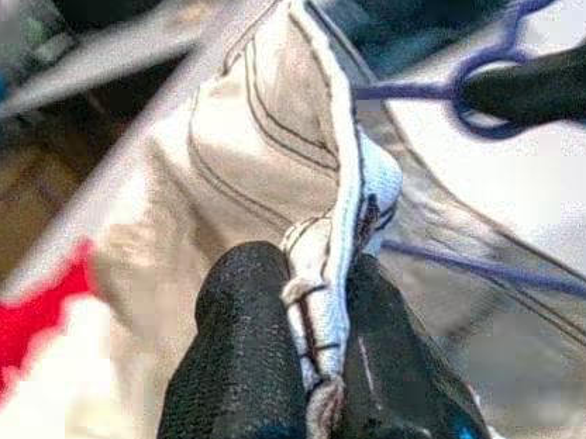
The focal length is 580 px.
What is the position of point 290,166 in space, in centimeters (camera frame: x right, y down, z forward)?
(-0.1, -1.0, 11.5)

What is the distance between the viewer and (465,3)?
678 mm

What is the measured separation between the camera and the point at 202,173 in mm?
141

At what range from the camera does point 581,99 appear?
0.815ft

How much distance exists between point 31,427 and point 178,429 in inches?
12.91

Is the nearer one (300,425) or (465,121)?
(300,425)

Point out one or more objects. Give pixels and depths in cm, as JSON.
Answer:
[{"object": "white garment", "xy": [259, 125], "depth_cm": 11.9}]

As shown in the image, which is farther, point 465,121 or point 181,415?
point 465,121

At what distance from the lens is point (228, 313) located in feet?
0.22

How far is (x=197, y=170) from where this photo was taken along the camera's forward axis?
0.14 m

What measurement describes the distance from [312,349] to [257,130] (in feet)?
0.21

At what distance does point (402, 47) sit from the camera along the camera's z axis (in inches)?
27.42

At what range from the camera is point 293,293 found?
7.2 cm

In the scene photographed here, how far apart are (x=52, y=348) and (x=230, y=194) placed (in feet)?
1.03

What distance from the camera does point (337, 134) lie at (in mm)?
88

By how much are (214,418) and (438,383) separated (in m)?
0.02

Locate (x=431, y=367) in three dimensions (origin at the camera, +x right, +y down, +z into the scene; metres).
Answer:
(0.015, 0.016, 0.064)
